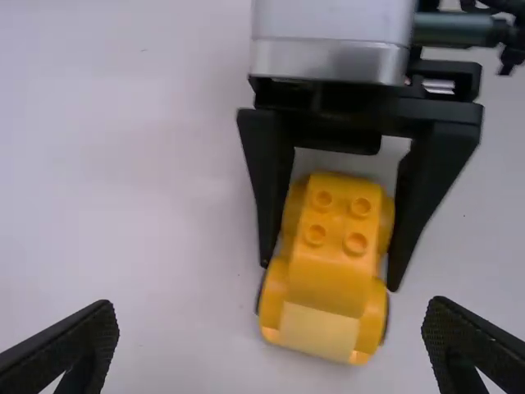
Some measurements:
How far should the jaws open to grab the car at [332, 268]? Reply in plain English.
Answer:
Around 5.0 cm, I'd say.
wondering how long the car at [332, 268] is
Reply in plain English.
Answer:
It's 8.8 cm long.
How far does the camera sit from the car at [332, 268]? Reply in plain English.
Answer:
13.8 cm, roughly.
